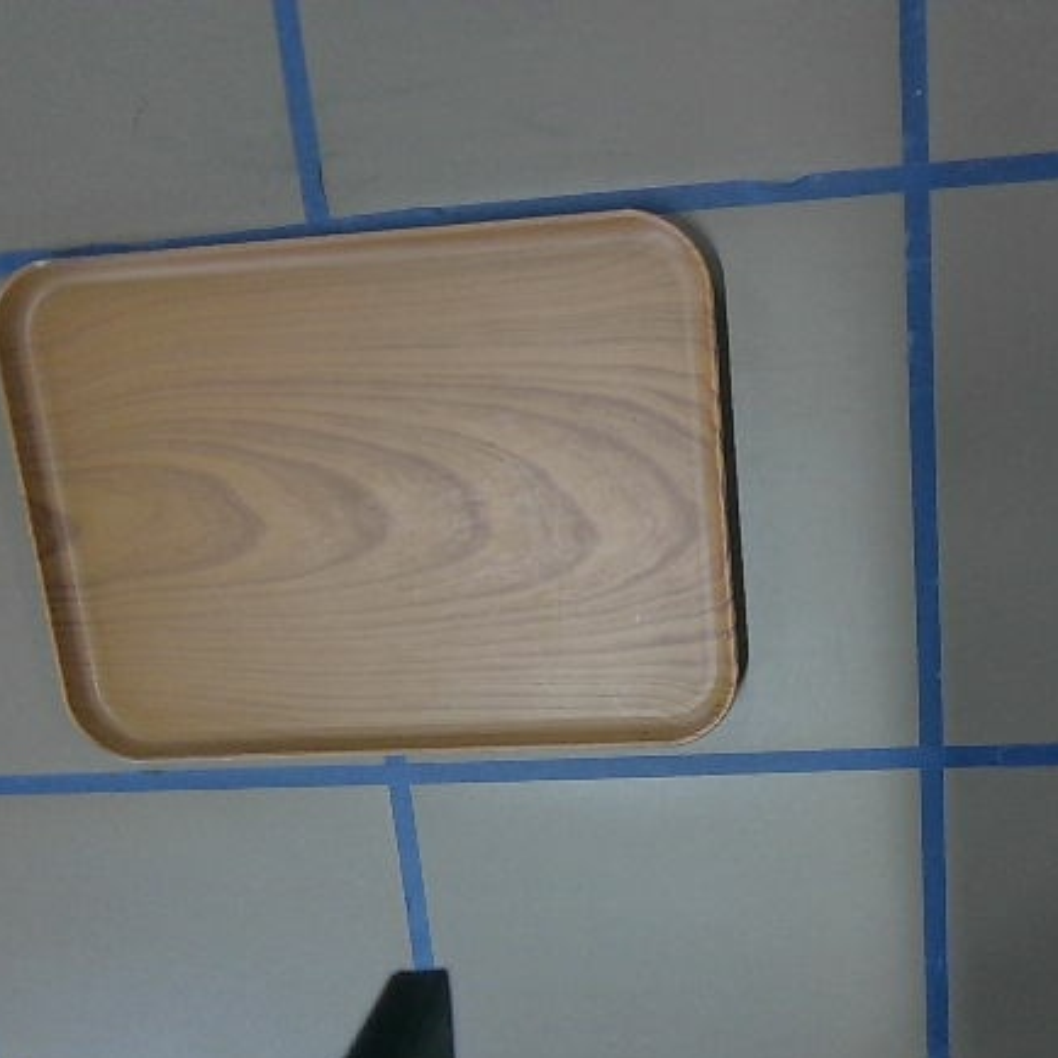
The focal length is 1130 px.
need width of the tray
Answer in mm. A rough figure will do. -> 307 mm
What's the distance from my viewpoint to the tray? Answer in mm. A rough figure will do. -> 483 mm
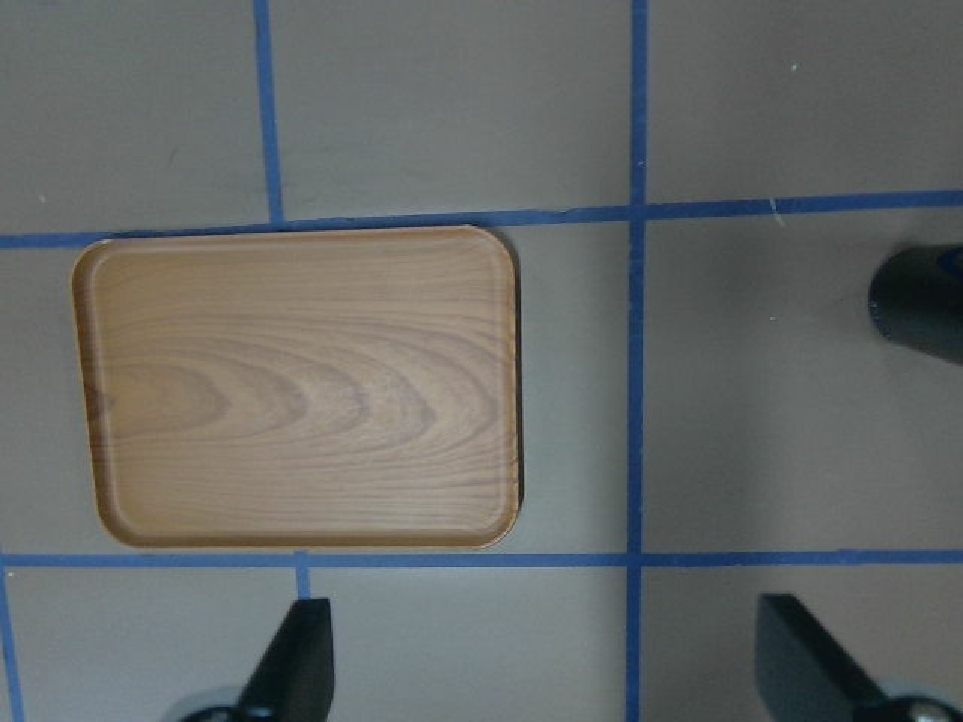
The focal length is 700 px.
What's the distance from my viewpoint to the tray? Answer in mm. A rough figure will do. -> 490 mm
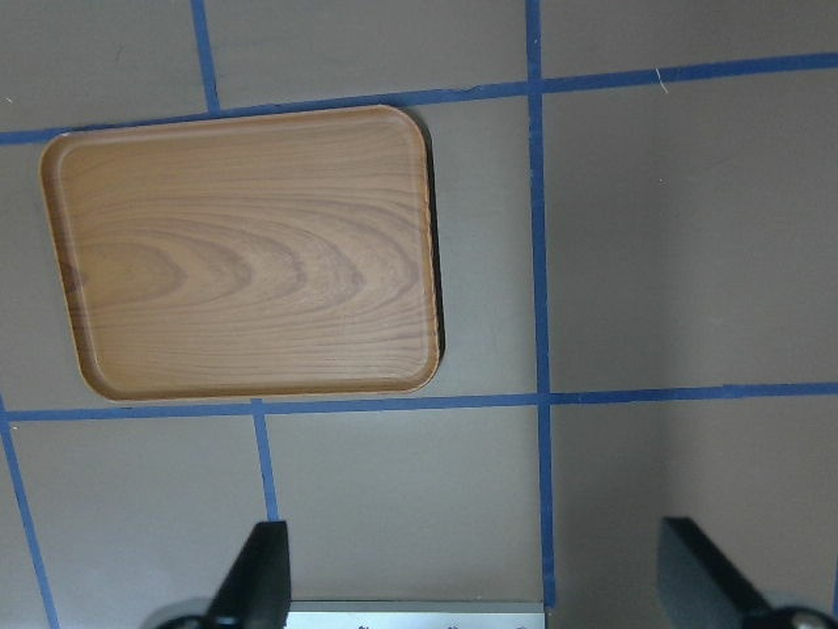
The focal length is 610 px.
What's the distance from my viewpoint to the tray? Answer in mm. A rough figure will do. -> 483 mm
